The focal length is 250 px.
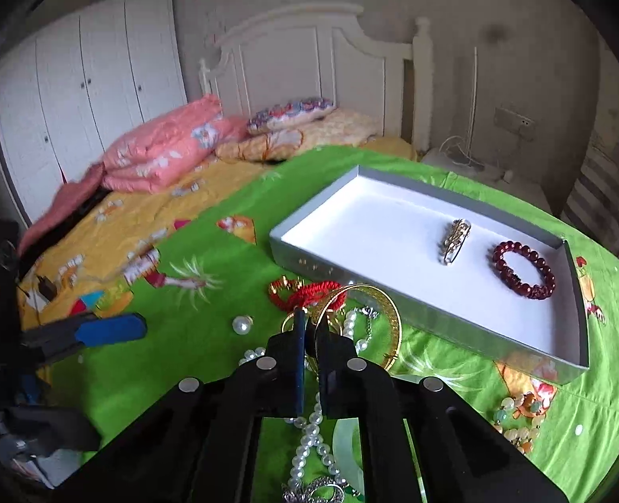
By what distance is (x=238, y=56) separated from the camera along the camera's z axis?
3.563 ft

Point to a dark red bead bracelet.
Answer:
(523,270)

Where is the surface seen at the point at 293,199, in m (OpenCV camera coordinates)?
(-0.020, -0.066, 0.306)

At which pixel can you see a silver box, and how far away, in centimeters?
(425, 311), 14.4 centimeters

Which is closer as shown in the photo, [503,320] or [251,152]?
[503,320]

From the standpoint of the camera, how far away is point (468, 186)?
12.14 inches

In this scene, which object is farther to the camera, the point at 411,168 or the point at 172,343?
the point at 411,168

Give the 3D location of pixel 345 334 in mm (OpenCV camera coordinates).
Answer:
(24, 57, 160)

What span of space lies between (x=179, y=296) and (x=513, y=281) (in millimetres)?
309

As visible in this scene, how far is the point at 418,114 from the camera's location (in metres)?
0.799

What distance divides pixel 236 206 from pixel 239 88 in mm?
1398

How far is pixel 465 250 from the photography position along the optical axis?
211 millimetres

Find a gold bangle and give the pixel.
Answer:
[390, 311]

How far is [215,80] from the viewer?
1.311 m

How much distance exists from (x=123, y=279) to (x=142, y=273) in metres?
0.030

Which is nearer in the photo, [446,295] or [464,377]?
[464,377]

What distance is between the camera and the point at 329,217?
0.263 m

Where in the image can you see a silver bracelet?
(453,242)

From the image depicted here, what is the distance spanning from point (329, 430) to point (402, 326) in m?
0.090

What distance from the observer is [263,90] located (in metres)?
1.173

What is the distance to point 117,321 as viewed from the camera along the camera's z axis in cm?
11.9
